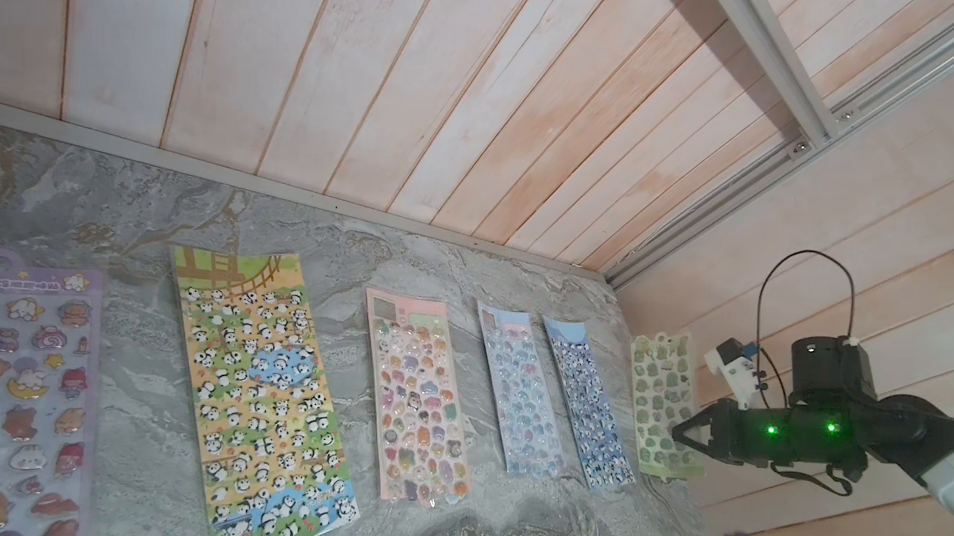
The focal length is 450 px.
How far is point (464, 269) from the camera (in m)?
0.547
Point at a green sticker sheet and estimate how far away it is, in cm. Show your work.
Location: (664, 360)
Edges: (635, 409), (694, 403)
Span in pixels = sqrt((694 - 635)**2 + (409 - 403)**2) = 59 px
True span ~ 8.3 cm
Distance = focal length * true span / span in pixels = 450 * 8.3 / 59 = 63.3 cm
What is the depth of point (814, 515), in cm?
61.2
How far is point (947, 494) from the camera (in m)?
0.377
